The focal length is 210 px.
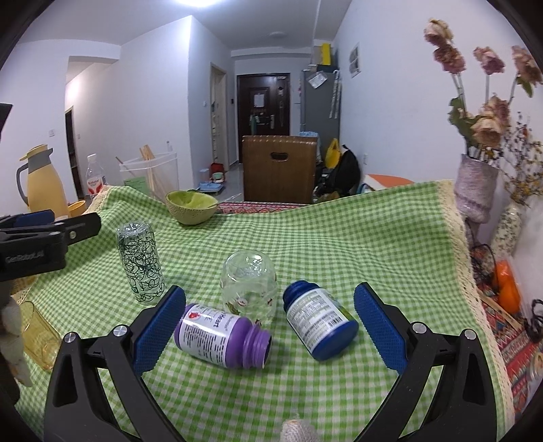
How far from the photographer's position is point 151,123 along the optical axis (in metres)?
2.286

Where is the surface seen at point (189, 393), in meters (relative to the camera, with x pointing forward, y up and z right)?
(0.158, -0.182, -0.088)

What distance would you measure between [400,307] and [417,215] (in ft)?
0.575

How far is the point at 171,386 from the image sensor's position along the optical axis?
16.4 cm

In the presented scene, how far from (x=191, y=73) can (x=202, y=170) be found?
4.852ft

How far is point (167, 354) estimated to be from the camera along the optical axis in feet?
0.659

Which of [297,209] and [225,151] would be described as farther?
[225,151]

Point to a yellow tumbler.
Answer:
(37, 335)

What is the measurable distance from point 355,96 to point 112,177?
11.831 ft

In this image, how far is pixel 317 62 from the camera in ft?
8.364

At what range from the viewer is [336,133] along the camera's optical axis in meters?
2.667

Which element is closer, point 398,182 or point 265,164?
point 398,182

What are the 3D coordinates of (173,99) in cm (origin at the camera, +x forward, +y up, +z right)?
(215.3, 163.3, -125.7)

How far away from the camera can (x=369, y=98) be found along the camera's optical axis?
4.449ft

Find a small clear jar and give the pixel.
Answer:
(249, 286)

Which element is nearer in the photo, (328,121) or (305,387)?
(305,387)

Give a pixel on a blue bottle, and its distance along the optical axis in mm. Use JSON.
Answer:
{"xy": [319, 321], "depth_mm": 194}

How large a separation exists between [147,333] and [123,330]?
11mm

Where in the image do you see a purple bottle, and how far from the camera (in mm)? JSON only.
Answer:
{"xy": [222, 337], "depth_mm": 177}

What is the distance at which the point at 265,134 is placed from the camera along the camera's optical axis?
14.457 feet

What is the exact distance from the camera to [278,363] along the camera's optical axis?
0.663ft
